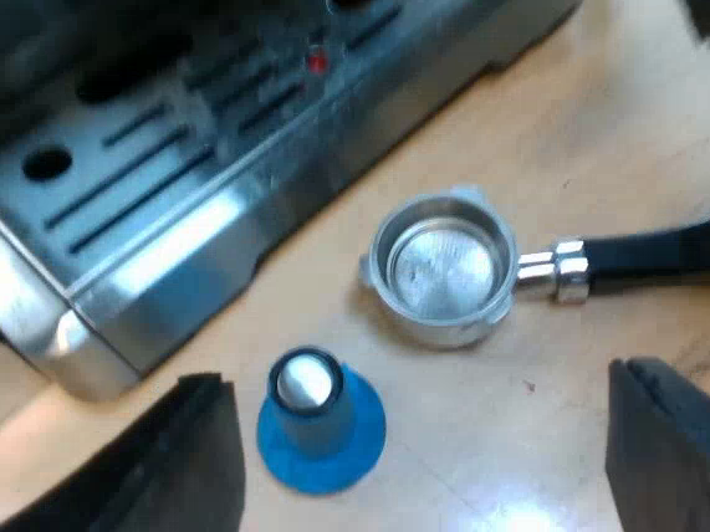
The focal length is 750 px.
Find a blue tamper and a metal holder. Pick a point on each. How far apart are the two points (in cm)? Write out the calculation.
Blue tamper: pixel (320, 420), depth ≈ 24.2 cm
Metal holder: pixel (444, 269), depth ≈ 31.6 cm
Offset in the image plane ≈ 6.4 cm
Depth offset = 31.6 - 24.2 = 7.4 cm
Total distance = √(offset in the image plane² + depth offset²) = √(6.4² + 7.4²) = 9.8 cm
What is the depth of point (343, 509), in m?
0.290
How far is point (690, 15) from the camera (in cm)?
19.2
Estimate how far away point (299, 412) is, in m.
0.238
